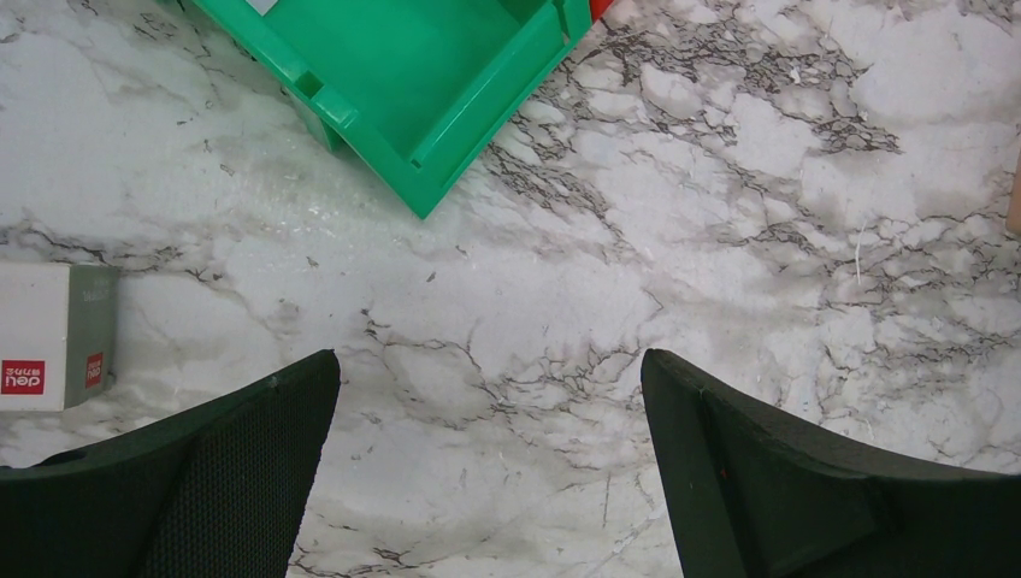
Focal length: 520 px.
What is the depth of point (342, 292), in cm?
24.6
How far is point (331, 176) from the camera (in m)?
0.241
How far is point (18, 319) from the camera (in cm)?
18.5
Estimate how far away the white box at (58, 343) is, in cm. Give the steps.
Actual span ~ 5.4 cm
Endpoints: (58, 264), (58, 410)
Apparent span = 410 - 264 = 146 px
Depth = focal length * actual span / apparent span = 520 * 5.4 / 146 = 19.2 cm
